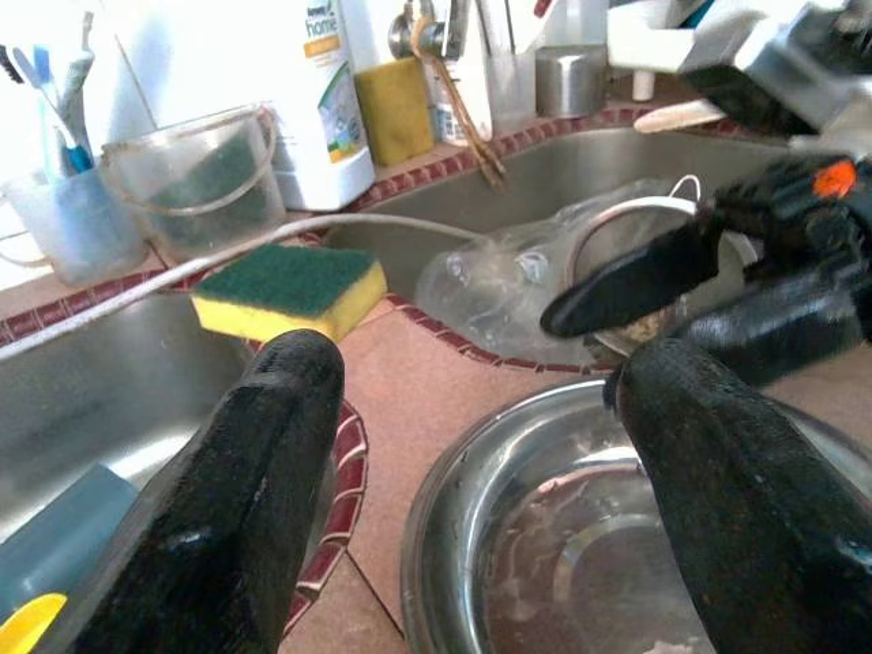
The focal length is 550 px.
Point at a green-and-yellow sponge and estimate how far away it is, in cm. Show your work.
Location: (279, 289)
Edges: (192, 293), (383, 293)
Size in pixels = 383 - 192 = 191 px
Physical size ≈ 11.1 cm
Distance from the camera = focal length * physical size / size in pixels = 550 * 11.1 / 191 = 32.0 cm
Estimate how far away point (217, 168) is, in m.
0.381
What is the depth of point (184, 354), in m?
0.416
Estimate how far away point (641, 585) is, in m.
0.166
